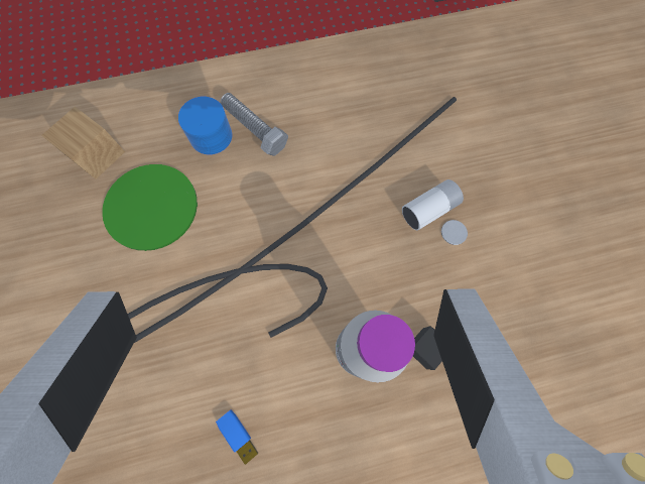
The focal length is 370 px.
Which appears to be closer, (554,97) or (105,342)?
(105,342)

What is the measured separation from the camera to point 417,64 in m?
0.409

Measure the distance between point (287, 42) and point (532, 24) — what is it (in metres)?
1.202

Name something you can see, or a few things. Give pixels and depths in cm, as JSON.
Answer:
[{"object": "bottle", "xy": [375, 346], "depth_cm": 20.0}, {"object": "USB stick", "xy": [237, 436], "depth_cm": 28.8}, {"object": "battery", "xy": [432, 204], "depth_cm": 33.0}, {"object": "bolt", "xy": [255, 125], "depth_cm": 36.0}, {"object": "cube", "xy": [426, 349], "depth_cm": 29.4}, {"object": "coin", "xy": [454, 232], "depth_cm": 34.8}]

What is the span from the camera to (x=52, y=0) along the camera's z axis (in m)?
1.490

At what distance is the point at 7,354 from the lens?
31.1cm

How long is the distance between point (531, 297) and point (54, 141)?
444 millimetres

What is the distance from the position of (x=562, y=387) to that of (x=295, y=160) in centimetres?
30.9

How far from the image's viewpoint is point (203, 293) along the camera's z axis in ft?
1.062

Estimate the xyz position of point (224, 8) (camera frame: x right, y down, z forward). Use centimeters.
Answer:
(-39.3, -93.3, 149.2)

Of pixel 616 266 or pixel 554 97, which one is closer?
pixel 616 266

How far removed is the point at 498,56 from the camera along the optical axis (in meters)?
0.413

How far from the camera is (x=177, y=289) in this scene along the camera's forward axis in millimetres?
324

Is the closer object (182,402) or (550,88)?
(182,402)

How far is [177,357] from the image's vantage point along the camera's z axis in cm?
31.2

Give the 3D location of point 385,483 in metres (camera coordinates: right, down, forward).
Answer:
(0.048, 0.185, 0.287)

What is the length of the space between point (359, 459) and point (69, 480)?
22.2 centimetres

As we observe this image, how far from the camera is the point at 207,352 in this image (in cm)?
31.4
